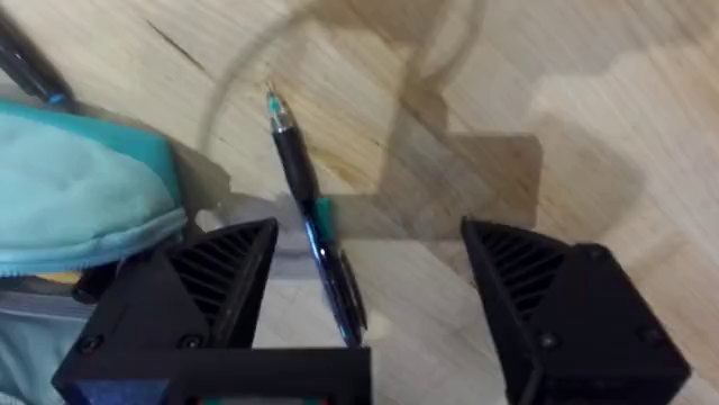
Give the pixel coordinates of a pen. x=309, y=214
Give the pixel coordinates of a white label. I can't spot any white label.
